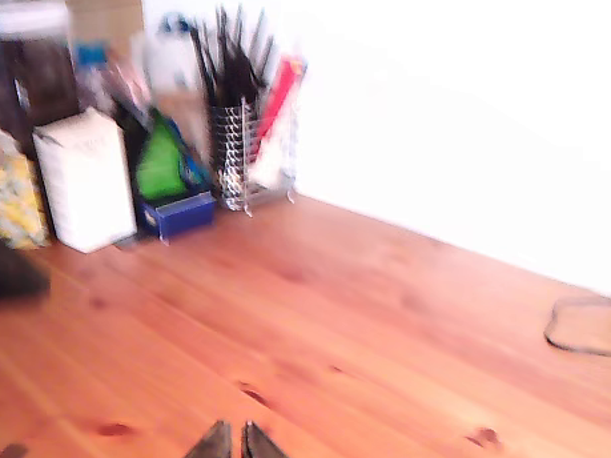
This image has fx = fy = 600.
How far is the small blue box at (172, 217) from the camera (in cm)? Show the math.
Physical span: about 10.2 cm
Edges: (146, 222), (213, 211)
Span in the image = sqrt((213 - 146)^2 + (222 - 211)^2) = 68 px
Depth = focal length * physical span / span in the image = 600 * 10.2 / 68 = 90.0 cm
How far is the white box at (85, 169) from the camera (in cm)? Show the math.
Physical span: about 17.9 cm
Edges: (73, 118), (103, 245)
Span in the image = sqrt((103 - 73)^2 + (245 - 118)^2) = 130 px
Depth = focal length * physical span / span in the image = 600 * 17.9 / 130 = 82.6 cm
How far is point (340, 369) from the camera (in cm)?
60.8
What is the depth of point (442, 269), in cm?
77.7
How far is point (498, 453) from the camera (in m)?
0.508
